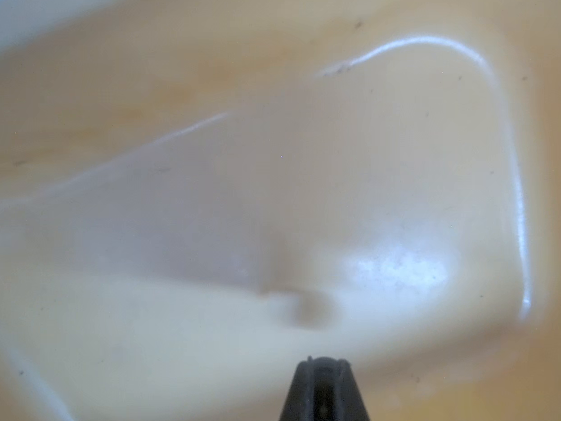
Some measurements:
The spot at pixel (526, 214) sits 4 inches from the camera.
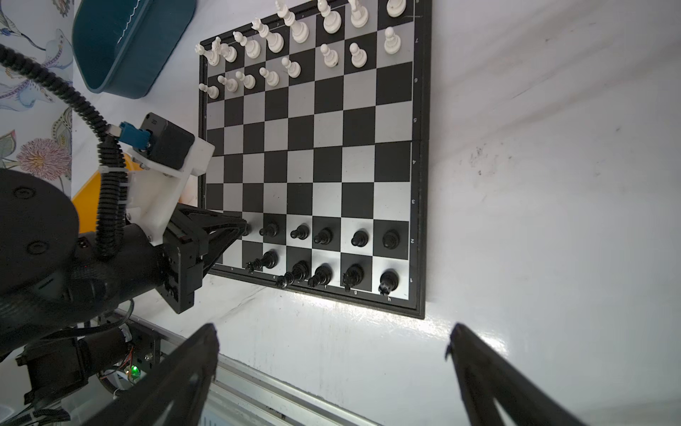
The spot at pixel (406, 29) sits 9 inches from the camera.
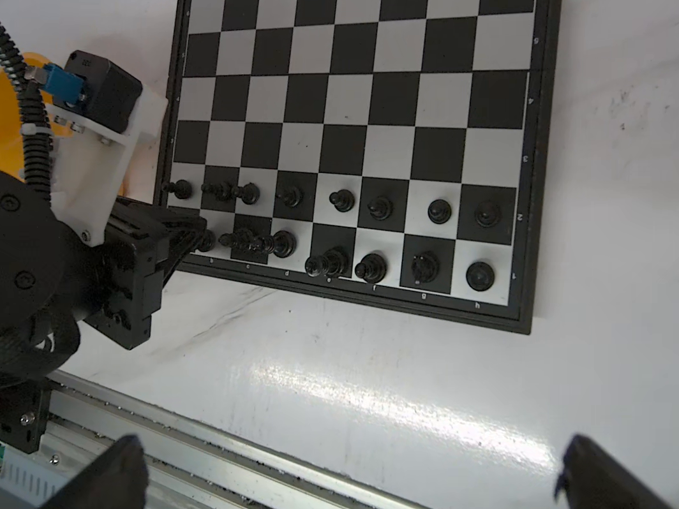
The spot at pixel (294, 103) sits 13 inches from the camera.
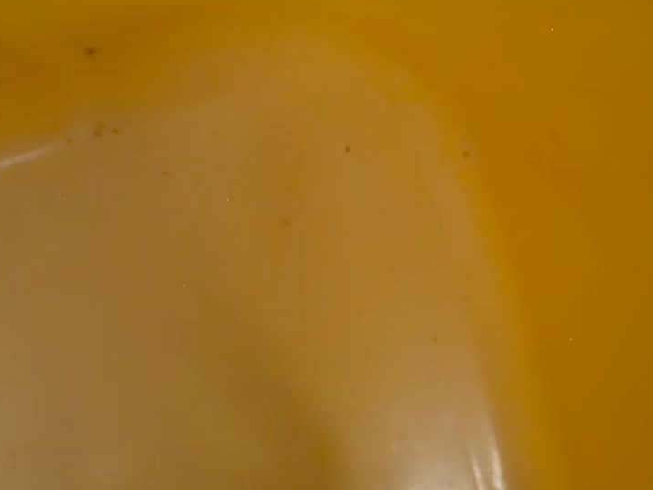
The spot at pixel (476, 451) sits 4 inches from the camera.
